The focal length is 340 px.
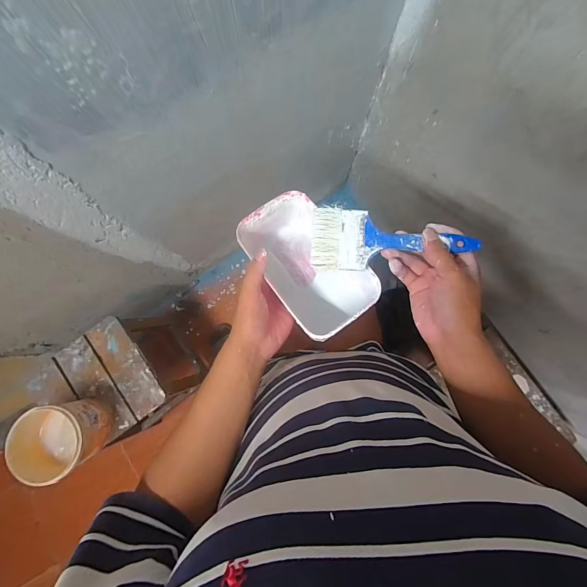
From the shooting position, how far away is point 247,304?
0.408 m

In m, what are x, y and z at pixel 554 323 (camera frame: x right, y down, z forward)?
(0.683, 0.077, 0.865)

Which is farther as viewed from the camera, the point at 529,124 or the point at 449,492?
the point at 529,124

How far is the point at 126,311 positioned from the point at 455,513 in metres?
1.298

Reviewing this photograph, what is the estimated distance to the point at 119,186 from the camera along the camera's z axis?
720 millimetres

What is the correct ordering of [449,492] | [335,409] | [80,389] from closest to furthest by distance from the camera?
[449,492] → [335,409] → [80,389]

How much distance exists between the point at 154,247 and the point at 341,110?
694 mm

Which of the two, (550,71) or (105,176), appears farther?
(105,176)

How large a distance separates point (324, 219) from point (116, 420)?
87.6 centimetres

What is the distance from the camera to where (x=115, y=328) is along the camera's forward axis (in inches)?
38.66

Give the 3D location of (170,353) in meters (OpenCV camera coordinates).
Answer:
(-0.484, 0.234, 1.369)

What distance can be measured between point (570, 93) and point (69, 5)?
0.710m

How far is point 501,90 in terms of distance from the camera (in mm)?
587

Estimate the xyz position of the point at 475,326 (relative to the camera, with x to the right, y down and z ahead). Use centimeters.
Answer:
(19.1, 3.3, 35.0)

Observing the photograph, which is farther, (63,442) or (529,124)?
(63,442)

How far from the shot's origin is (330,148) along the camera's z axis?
1.108 metres

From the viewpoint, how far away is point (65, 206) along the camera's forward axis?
0.683m

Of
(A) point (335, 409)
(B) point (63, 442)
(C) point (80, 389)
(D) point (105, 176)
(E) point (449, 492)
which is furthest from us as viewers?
(C) point (80, 389)

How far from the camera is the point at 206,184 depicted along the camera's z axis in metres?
0.827

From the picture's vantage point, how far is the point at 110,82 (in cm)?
50.0

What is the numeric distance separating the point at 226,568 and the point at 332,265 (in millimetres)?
288

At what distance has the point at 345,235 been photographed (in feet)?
1.316

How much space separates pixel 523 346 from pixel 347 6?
3.367 ft
